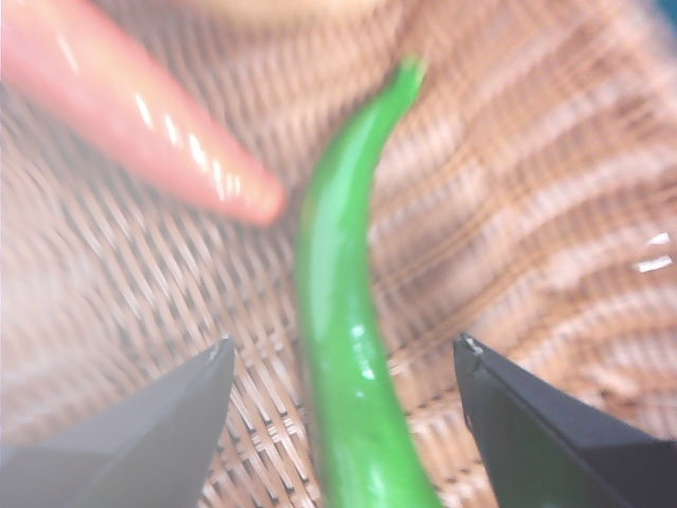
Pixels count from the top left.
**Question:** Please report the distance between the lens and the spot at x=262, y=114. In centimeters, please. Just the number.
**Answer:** 16.6

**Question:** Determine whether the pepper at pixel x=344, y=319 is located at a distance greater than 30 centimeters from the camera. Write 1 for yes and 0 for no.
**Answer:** 0

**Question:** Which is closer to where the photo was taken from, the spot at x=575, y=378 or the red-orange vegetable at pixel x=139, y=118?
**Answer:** red-orange vegetable at pixel x=139, y=118

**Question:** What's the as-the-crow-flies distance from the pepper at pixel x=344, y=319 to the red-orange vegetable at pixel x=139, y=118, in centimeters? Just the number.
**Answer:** 8.0

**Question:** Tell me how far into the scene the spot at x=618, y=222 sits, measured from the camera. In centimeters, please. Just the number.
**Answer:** 14.5

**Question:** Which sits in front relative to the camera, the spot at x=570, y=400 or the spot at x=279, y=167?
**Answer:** spot at x=570, y=400

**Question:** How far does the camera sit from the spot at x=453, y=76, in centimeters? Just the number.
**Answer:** 16.4

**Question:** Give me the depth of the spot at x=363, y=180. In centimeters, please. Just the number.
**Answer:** 15.7

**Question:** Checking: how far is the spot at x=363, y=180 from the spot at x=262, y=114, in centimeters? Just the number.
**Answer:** 4.3

